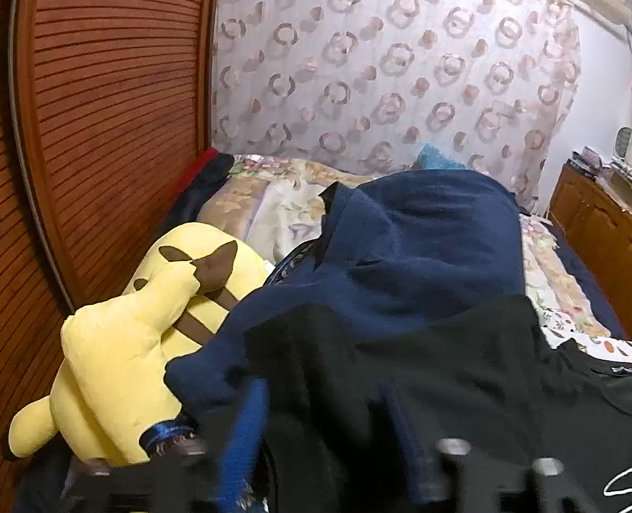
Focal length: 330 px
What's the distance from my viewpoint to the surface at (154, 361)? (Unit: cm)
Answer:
27.5 centimetres.
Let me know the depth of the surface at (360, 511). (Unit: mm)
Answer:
85 millimetres.
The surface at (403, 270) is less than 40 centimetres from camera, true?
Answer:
Yes.
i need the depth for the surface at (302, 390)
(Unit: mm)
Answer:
105 millimetres.
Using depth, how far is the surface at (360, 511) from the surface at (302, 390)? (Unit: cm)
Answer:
4.8 centimetres.
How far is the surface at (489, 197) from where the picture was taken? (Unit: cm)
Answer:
22.6 centimetres.
